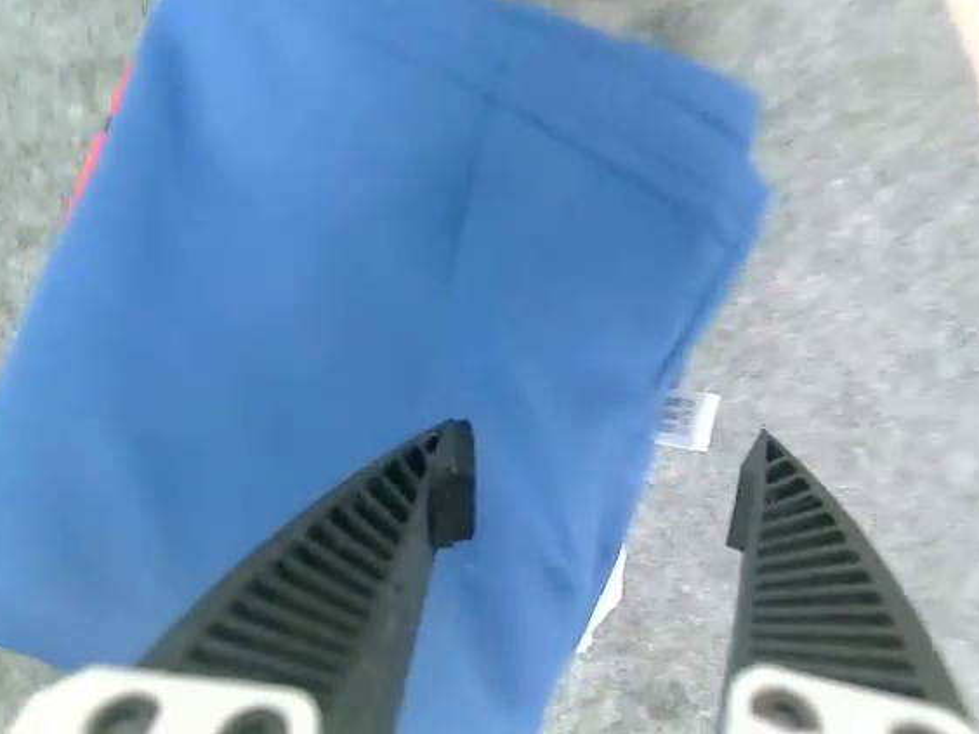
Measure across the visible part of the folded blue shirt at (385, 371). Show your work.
Real size: about 13.8 cm
Edges: (62, 234), (643, 481)
Apparent size = sqrt((643 - 62)^2 + (481 - 234)^2) = 631 px
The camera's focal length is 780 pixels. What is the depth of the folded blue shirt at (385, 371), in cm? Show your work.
Depth = focal length * real size / apparent size = 780 * 13.8 / 631 = 17.1 cm
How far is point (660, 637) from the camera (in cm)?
24.9
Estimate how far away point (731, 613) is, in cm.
25.5
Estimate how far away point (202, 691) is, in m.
0.073
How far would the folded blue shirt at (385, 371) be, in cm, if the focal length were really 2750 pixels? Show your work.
Depth = focal length * real size / apparent size = 2750 * 13.8 / 631 = 60.1 cm
